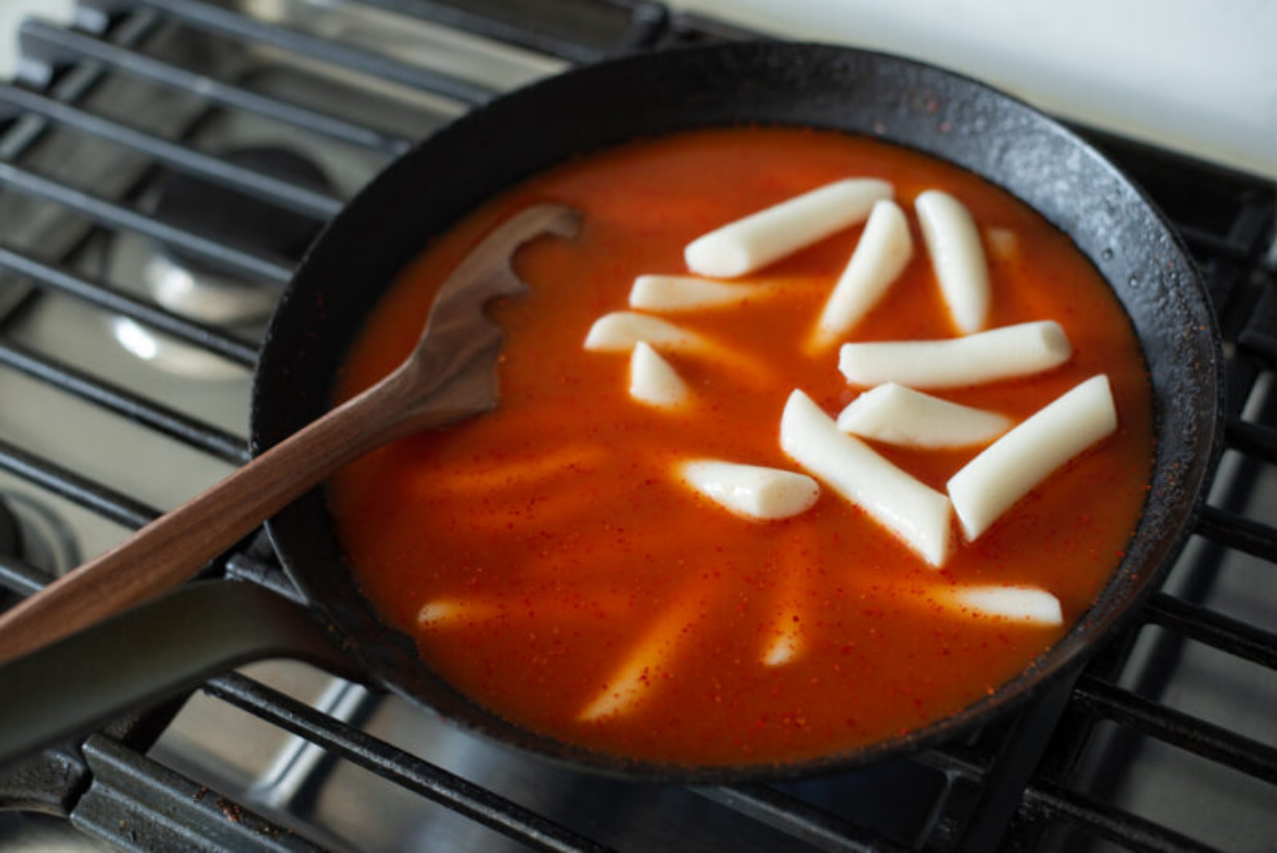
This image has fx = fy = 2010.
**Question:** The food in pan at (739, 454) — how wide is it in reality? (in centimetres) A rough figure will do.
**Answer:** 22

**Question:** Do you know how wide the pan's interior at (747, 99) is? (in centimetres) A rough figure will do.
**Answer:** 27

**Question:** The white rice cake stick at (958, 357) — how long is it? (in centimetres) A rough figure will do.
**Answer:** 6

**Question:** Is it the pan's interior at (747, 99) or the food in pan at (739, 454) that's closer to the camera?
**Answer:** food in pan

